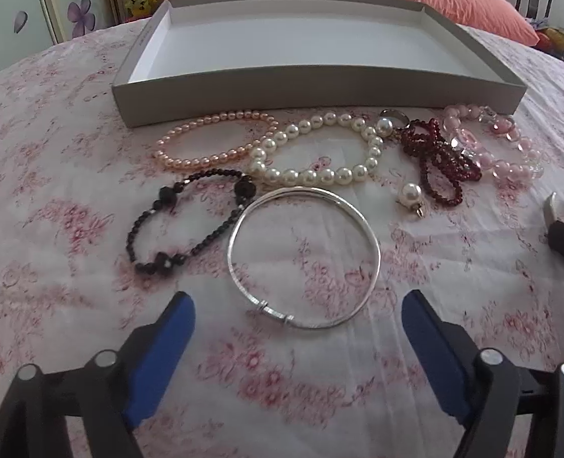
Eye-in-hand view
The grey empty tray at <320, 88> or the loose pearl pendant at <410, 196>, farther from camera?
the grey empty tray
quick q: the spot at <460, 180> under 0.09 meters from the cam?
no
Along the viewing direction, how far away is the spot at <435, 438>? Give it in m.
0.094 meters
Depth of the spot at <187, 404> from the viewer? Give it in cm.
10.4 centimeters
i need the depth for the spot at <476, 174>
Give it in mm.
167 millimeters
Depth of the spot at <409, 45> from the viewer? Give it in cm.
26.6 centimeters
